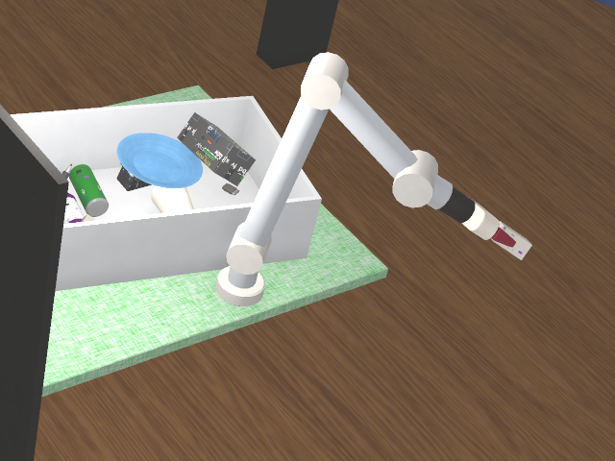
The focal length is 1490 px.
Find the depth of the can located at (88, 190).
10.8ft
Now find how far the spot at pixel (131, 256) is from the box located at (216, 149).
1.0ft
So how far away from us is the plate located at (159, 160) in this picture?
10.9ft
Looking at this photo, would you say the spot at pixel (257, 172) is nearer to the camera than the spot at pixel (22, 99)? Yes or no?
yes
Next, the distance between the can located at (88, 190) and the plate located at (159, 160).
0.6ft
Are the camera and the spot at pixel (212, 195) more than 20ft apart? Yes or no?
no
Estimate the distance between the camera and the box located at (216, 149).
10.7ft
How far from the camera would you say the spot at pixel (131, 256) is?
10.3ft
